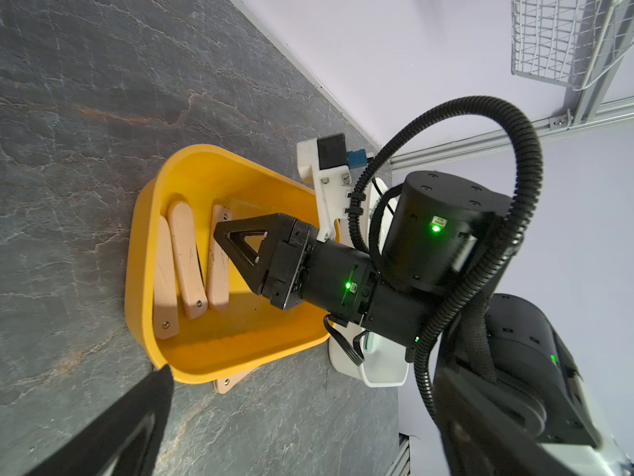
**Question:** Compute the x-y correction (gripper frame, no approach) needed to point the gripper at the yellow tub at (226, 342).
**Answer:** left by 63 mm, then down by 110 mm

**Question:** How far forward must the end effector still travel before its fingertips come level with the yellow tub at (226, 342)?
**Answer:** 119 mm

